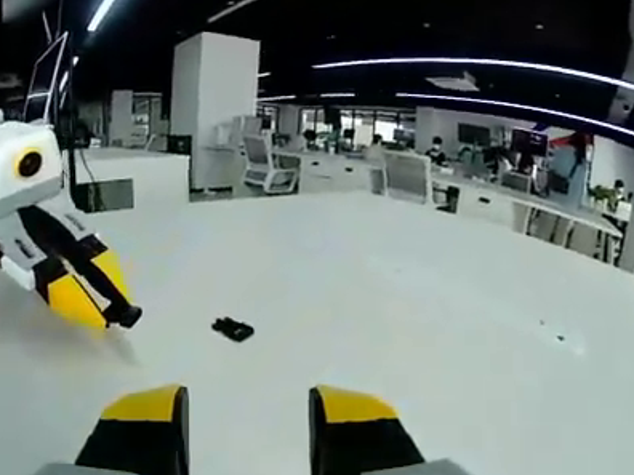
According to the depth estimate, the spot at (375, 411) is 0.09 m from the camera.
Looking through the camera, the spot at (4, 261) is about 0.15 m away.
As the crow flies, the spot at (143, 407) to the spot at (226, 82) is 4.46 m.
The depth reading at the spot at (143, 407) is 0.08 m.
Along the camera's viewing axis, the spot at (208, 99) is 3.75 m out.
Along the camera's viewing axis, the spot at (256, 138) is 3.09 m out.
